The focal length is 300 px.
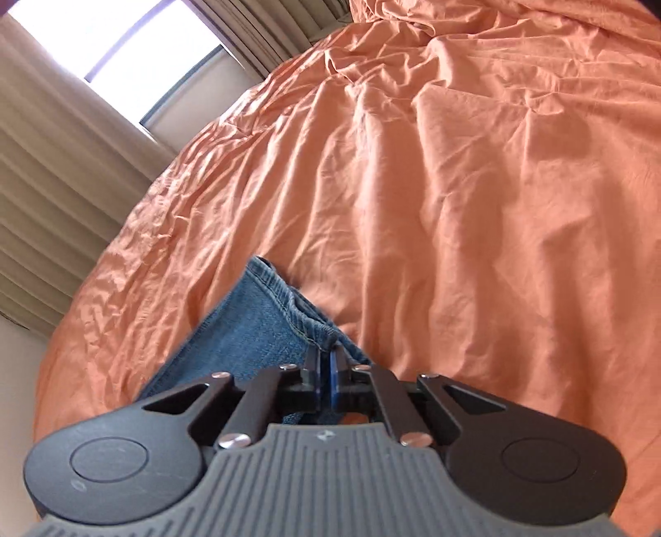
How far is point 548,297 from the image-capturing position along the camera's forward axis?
0.467ft

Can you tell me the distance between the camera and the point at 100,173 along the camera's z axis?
1072 millimetres

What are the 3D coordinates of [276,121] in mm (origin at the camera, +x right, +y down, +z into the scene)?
(-89, -269, 488)

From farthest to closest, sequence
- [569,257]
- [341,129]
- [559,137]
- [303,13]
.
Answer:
[303,13] > [341,129] > [559,137] > [569,257]

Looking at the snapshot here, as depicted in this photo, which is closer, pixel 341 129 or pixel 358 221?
pixel 358 221

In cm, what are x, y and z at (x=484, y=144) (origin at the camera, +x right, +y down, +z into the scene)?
(13.1, -10.8, 21.6)

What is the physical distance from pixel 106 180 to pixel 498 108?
1492mm

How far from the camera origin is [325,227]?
28.2cm

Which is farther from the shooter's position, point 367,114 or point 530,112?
point 367,114

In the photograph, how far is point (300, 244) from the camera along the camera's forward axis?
0.956ft

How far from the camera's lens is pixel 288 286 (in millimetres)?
250

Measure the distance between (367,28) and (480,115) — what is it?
1.479ft

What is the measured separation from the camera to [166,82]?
3.833ft

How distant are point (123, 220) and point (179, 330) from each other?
1.263m

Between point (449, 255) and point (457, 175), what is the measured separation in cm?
6.8

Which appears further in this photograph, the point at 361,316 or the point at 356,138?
the point at 356,138

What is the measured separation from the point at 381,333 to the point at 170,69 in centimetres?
164.1

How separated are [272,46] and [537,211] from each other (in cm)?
141.0

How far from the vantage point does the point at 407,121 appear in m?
0.286

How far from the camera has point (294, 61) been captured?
66.2 centimetres

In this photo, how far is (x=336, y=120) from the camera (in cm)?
37.6

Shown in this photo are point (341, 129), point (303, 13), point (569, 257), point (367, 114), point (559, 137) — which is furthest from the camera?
point (303, 13)

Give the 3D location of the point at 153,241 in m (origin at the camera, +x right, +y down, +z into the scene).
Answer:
(-0.341, -0.067, 0.537)
